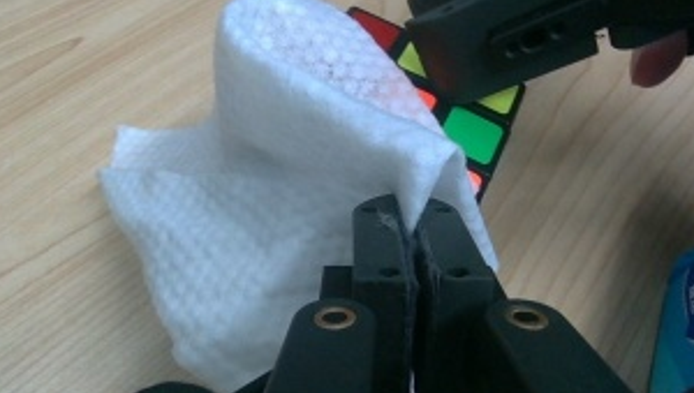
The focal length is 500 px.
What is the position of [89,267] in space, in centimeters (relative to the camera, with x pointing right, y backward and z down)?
(-7.9, -15.3, 2.2)

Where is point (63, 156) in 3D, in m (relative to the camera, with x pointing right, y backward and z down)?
(-0.096, -0.172, -0.014)

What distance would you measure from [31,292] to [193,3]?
13.7 centimetres

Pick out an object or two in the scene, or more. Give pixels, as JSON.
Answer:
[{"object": "white wet wipe", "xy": [292, 151]}]

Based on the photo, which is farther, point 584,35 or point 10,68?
point 10,68

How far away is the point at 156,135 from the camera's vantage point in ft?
0.584

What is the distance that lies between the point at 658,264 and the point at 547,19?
0.401 feet

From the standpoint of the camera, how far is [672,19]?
0.331ft

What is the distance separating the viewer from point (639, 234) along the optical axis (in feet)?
0.626

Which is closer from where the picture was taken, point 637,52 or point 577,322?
point 637,52

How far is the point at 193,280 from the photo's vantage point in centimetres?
11.6

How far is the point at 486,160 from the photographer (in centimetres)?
12.6

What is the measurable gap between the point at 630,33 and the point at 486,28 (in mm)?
30

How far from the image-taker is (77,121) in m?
0.180

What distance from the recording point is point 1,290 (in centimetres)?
14.5

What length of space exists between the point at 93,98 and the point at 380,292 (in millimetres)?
161

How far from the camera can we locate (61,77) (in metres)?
0.190

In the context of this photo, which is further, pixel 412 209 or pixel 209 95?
pixel 209 95
